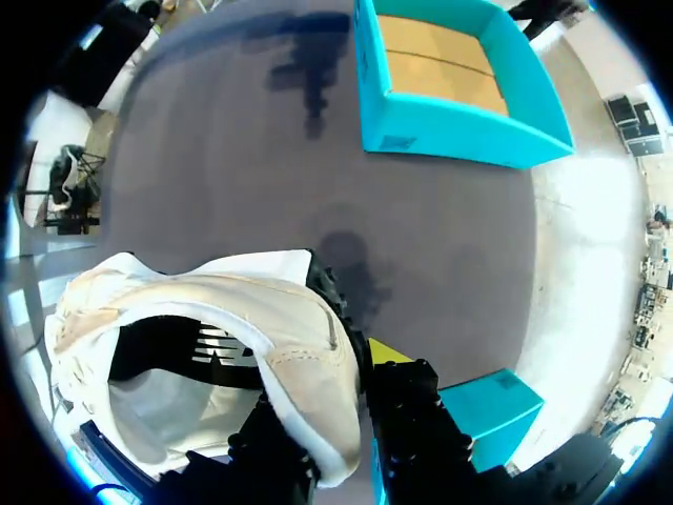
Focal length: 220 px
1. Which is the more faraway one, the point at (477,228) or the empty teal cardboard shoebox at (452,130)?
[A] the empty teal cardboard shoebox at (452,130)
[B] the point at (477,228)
B
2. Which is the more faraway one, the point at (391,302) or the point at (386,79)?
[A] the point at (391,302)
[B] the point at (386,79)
A
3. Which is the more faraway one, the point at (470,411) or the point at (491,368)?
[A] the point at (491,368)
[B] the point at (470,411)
A
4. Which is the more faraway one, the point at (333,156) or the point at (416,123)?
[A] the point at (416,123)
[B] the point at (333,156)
B
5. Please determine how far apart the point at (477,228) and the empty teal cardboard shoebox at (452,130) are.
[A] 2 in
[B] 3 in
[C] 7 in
C
